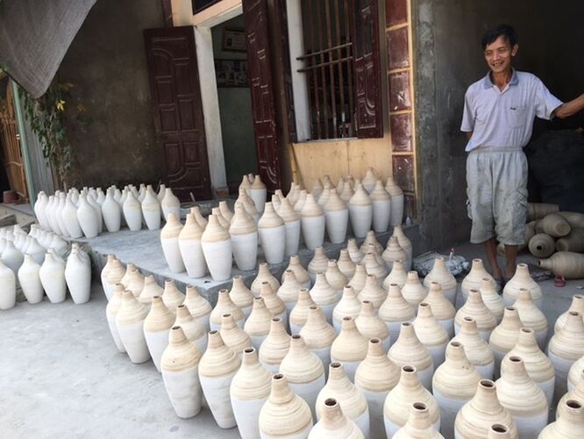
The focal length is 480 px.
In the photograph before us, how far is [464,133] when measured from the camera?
148 inches

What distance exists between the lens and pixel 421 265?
3391 mm

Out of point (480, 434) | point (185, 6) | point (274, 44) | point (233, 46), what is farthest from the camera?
point (233, 46)

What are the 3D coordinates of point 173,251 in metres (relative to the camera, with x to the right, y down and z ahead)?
(-0.73, 0.20, 2.95)

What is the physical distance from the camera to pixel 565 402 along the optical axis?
4.30 feet

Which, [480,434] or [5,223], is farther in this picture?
[5,223]

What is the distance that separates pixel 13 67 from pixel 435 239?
3.71 meters

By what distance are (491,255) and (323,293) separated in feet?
4.51

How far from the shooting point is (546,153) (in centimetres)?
404

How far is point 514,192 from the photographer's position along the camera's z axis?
112 inches

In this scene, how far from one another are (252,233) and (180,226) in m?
0.46

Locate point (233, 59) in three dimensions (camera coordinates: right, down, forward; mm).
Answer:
(-888, -2436, 7316)

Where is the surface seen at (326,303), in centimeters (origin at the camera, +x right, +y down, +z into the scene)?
(17, 40, 232)

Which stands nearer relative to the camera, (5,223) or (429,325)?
(429,325)

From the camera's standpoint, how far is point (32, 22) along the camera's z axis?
384 cm

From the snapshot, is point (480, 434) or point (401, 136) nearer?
point (480, 434)

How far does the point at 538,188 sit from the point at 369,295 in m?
2.83

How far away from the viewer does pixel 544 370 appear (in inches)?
61.3

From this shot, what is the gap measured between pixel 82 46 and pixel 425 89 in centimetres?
452

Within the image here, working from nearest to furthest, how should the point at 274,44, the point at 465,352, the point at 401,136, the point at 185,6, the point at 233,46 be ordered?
the point at 465,352, the point at 401,136, the point at 274,44, the point at 185,6, the point at 233,46

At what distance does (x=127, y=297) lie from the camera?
8.04ft

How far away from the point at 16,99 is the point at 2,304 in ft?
13.8

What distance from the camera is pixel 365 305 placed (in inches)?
76.4
